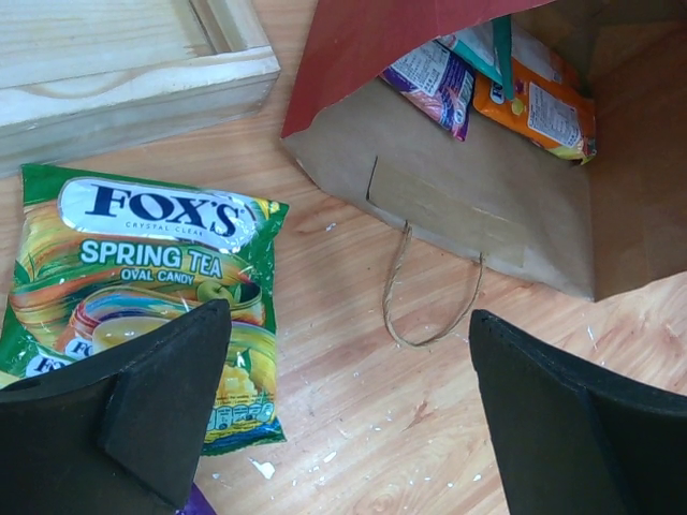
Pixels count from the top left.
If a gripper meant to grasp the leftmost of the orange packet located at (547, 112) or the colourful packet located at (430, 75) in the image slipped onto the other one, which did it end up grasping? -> The orange packet.
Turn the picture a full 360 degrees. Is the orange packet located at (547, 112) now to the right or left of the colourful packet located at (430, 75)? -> Right.
